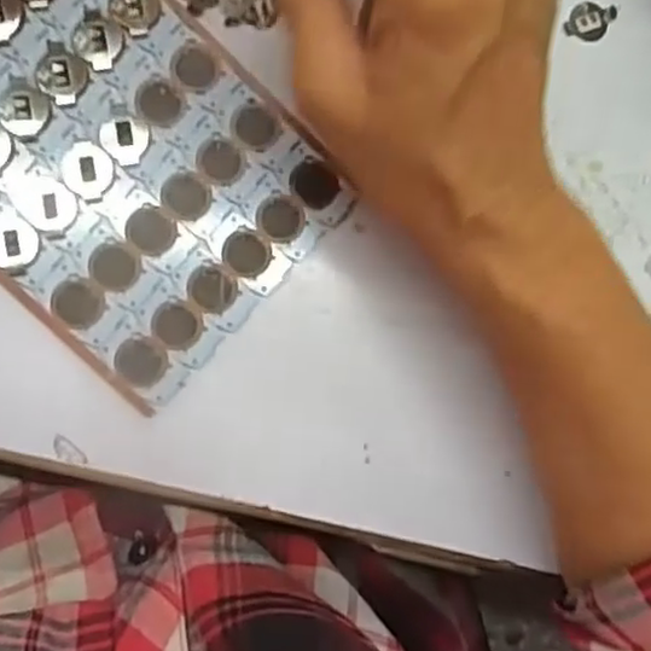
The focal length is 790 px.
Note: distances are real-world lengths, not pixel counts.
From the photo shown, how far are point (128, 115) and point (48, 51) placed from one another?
0.035 meters

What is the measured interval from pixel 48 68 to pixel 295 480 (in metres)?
0.174

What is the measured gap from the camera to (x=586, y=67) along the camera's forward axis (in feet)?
1.042

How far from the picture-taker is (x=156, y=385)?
0.284 meters

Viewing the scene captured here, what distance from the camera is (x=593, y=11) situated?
319mm

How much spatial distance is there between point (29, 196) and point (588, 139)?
21.7 cm

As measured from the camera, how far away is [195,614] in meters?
0.293

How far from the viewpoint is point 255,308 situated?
0.956 ft

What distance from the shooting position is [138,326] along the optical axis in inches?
11.17

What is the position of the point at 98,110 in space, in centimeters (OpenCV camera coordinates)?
(-8.1, -7.7, 28.1)

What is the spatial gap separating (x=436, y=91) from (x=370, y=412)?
132 mm

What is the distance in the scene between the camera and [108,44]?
0.282 metres

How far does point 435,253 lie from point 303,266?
0.068 metres

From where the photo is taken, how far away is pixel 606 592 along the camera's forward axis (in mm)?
262

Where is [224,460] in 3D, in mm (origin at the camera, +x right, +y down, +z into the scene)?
(-37, 49, 291)

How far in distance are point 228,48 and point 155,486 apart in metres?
0.162

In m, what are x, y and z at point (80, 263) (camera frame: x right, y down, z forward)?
(-0.087, -0.022, 0.281)

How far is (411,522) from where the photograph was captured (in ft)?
0.991
